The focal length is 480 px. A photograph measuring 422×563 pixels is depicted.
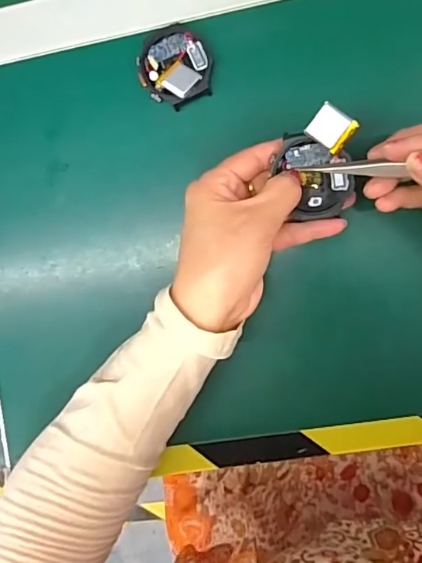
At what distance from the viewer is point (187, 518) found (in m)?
0.504

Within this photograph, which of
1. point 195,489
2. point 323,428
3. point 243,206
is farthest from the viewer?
point 195,489

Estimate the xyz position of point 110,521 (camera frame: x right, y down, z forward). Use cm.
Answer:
(-5.8, 13.6, 30.9)

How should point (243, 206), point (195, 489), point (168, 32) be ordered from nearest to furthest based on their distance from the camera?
1. point (243, 206)
2. point (168, 32)
3. point (195, 489)

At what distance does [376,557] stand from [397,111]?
0.268 m

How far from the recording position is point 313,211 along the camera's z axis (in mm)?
291

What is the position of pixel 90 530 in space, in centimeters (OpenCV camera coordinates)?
(-6.9, 13.8, 30.5)

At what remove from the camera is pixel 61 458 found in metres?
0.298

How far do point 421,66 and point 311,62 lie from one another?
7.4cm

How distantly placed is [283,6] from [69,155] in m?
0.182

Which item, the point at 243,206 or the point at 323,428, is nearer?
the point at 243,206

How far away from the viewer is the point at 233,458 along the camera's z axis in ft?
1.146

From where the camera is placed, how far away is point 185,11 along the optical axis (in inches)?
12.07

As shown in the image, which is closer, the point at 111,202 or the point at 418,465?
the point at 111,202

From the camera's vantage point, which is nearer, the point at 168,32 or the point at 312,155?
the point at 312,155

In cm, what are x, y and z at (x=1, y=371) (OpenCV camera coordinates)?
(-15.0, 6.1, 36.5)

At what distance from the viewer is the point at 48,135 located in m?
0.332

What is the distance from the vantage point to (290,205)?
0.860ft

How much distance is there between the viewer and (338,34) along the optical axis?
0.306m

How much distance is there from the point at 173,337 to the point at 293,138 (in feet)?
0.436

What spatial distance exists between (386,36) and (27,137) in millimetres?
260

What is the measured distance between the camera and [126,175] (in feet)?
1.084

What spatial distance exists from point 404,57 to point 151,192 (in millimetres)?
196
